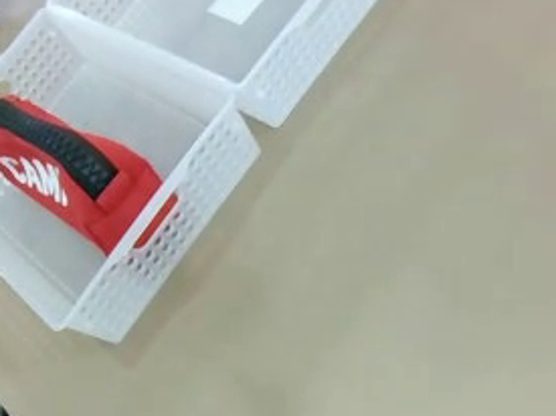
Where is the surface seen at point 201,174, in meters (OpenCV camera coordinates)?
(-0.056, -0.025, 0.538)

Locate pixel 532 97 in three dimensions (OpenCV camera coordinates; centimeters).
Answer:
(18.4, -8.2, 50.9)

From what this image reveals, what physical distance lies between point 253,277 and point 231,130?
10.9cm

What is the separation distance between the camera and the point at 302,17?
1.767 ft

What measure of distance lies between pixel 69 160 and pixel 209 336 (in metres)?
0.164

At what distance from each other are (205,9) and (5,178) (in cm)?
26.0

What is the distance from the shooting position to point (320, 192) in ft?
1.794

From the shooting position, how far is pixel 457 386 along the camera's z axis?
1.443 feet

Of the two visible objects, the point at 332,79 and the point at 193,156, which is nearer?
the point at 193,156

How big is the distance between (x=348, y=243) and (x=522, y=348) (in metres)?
0.146

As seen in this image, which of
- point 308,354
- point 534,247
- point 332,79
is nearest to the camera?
point 534,247

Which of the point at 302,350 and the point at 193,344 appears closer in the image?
the point at 302,350

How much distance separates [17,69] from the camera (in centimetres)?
69.1

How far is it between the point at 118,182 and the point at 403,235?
0.208 meters

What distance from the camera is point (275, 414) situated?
48.1cm

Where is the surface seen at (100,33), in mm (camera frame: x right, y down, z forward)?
(-159, -157, 634)

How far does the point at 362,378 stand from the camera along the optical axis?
18.43 inches

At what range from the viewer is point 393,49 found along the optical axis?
58.2 cm

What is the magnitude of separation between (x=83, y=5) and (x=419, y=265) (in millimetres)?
446

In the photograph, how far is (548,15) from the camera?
53.7 centimetres

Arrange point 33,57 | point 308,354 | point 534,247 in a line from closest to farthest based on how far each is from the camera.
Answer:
point 534,247 → point 308,354 → point 33,57

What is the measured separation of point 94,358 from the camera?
56.3 centimetres

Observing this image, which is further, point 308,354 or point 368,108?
point 368,108
